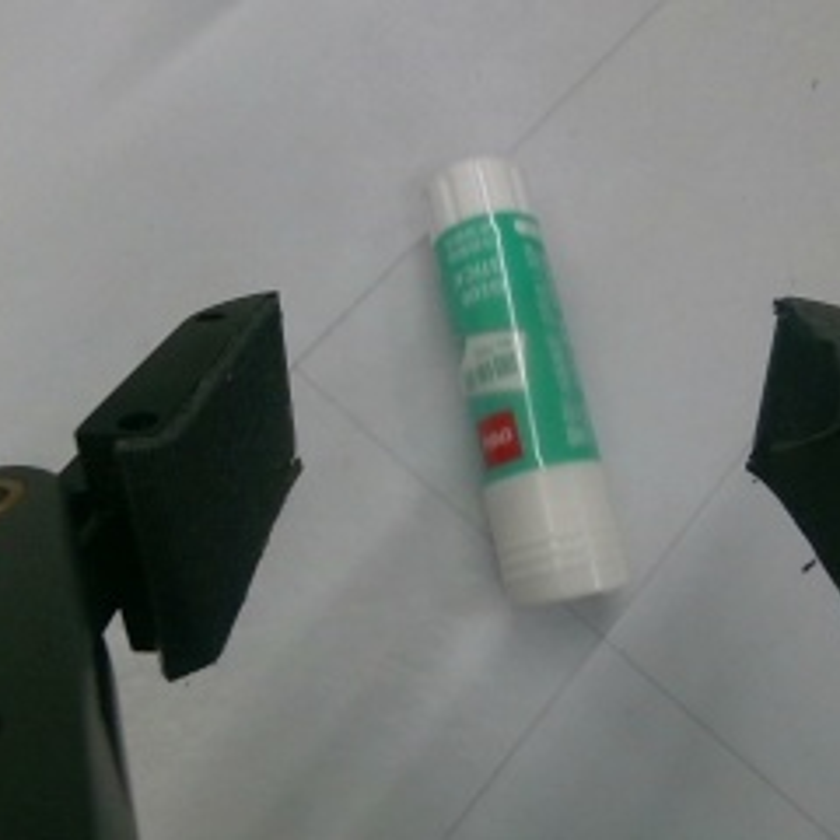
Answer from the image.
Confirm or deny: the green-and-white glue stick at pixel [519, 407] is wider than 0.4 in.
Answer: Yes.
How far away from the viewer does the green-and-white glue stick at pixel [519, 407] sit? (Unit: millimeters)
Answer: ~153 mm.
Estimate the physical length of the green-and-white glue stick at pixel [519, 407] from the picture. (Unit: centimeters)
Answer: ~9.7 cm.
